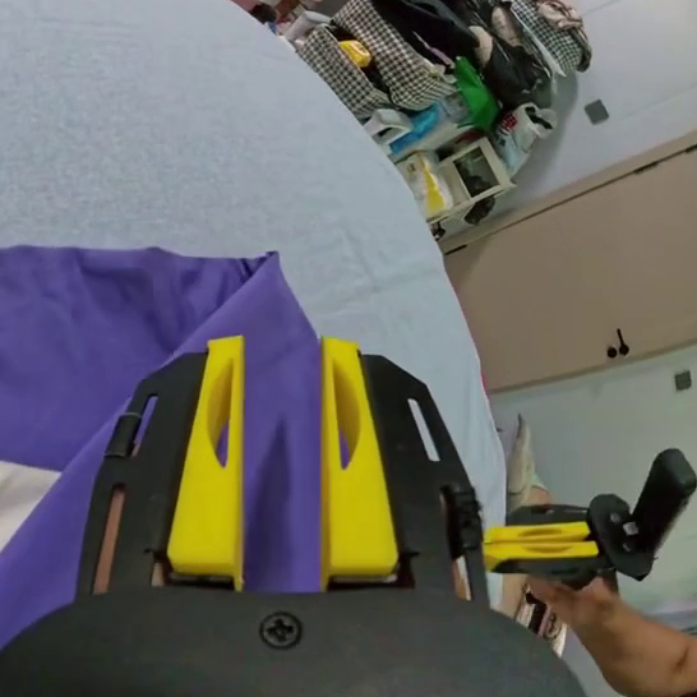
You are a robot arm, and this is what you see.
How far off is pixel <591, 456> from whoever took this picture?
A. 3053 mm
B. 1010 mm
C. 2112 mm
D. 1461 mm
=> C.
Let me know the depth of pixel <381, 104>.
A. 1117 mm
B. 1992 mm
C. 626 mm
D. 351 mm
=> A.
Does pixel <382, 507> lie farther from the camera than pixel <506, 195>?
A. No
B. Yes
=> A.
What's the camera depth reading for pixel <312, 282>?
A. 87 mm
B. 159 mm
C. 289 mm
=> C.
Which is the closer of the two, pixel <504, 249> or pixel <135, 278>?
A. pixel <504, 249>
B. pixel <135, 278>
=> B.
